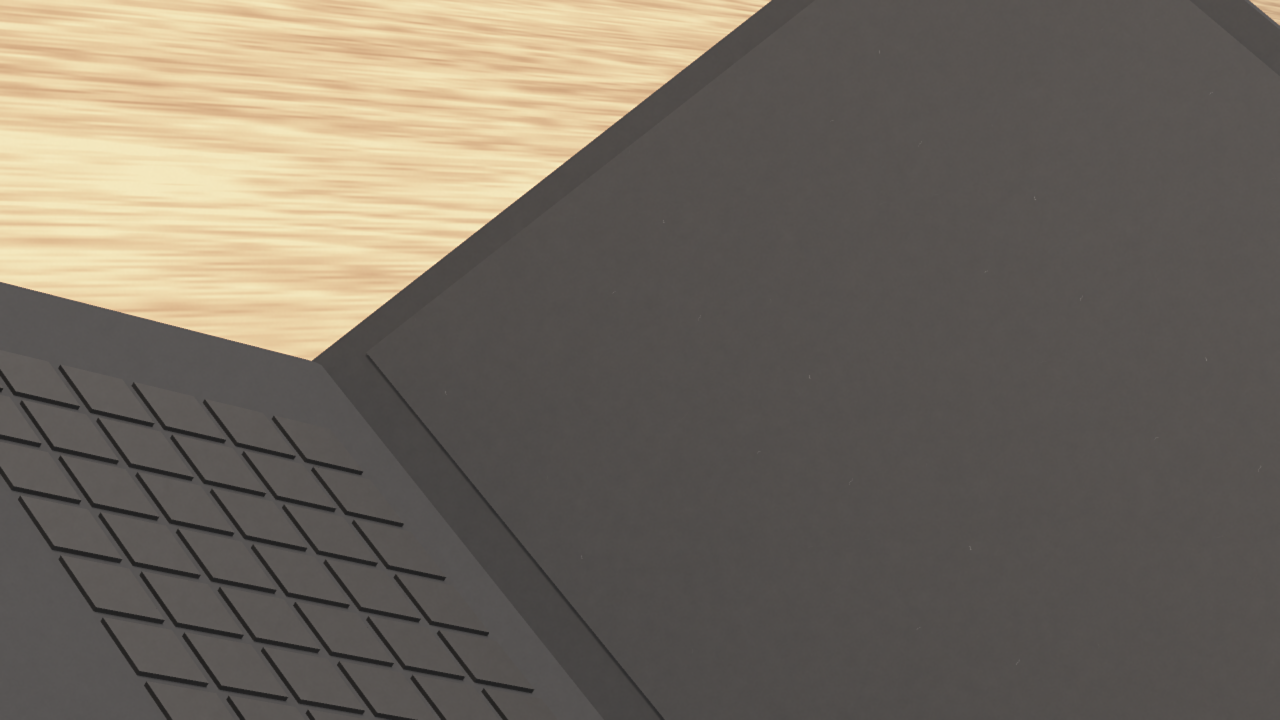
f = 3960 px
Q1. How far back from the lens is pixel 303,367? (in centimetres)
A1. 88.4

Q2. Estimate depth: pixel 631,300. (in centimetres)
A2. 86.6

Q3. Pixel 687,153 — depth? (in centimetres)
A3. 88.5

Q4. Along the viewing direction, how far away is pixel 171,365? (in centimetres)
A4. 84.3

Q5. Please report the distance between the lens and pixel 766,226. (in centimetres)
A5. 86.4

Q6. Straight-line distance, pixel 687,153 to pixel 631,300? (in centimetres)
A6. 4.0

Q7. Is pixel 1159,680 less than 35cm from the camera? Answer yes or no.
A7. no

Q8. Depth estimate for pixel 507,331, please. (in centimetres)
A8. 87.5

